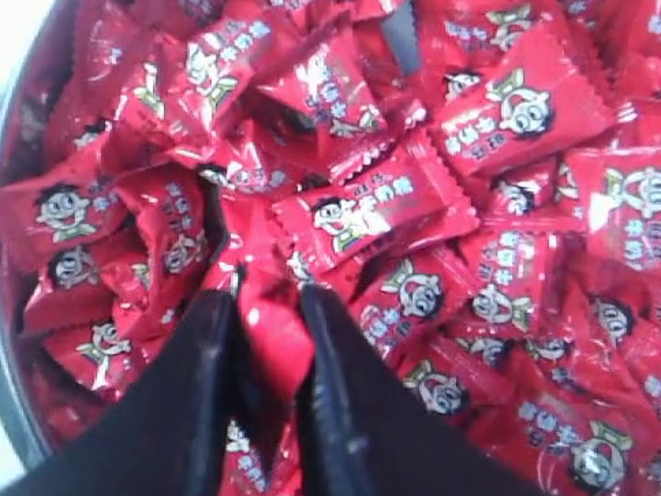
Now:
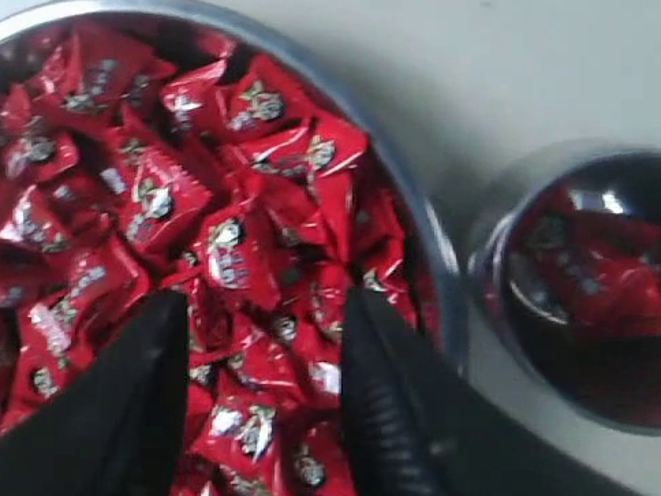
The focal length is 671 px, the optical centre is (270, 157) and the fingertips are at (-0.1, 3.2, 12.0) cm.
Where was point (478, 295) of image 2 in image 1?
out of view
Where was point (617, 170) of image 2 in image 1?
out of view
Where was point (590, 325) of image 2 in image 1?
out of view
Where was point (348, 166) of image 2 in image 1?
out of view
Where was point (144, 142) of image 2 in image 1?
[533, 15]
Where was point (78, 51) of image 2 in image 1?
out of view
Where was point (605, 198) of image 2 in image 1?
out of view
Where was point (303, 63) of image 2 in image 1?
out of view
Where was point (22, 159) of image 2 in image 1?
out of view
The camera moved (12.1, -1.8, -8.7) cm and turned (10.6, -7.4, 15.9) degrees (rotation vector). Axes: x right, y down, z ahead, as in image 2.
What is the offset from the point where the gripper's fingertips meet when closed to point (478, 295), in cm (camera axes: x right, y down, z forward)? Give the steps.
Same point in image 1: out of view, so can't triangulate
Depth by eye ~ 19.2 cm
Right of the camera = (x - centre x) * depth / focal length = (478 - 270) * 19.2 / 671 = 6.0 cm
Down from the camera = (y - centre y) * depth / focal length = (295 - 157) * 19.2 / 671 = 3.9 cm
From the fingertips = (right, down, depth) - fingertips = (6.0, 3.9, 19.2) - (-0.1, 3.2, 12.0) = (6.1, 0.7, 7.2) cm
Would the fingertips close on that exact spot? no
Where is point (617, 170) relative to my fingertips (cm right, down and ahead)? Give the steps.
Same point in image 1: out of view, so can't triangulate
Depth by eye ~ 18.1 cm
Right of the camera = (x - centre x) * depth / focal length = (617 - 270) * 18.1 / 671 = 9.4 cm
Down from the camera = (y - centre y) * depth / focal length = (170 - 157) * 18.1 / 671 = 0.4 cm
From the fingertips = (right, down, depth) - fingertips = (9.4, 0.4, 18.1) - (-0.1, 3.2, 12.0) = (9.5, -2.8, 6.1) cm
Would the fingertips close on that exact spot? no
